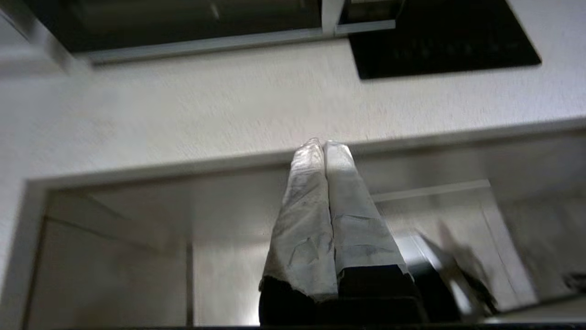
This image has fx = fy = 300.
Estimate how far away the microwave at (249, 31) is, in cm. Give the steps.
Real size ≈ 44.4 cm
Edge pixels: (51, 31), (365, 31)
Apparent size = 365 - 51 = 314 px
Distance from the camera = focal length * real size / apparent size = 300 * 44.4 / 314 = 42.4 cm
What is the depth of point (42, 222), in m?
0.42
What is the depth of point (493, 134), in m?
0.46
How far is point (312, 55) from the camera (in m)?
0.46
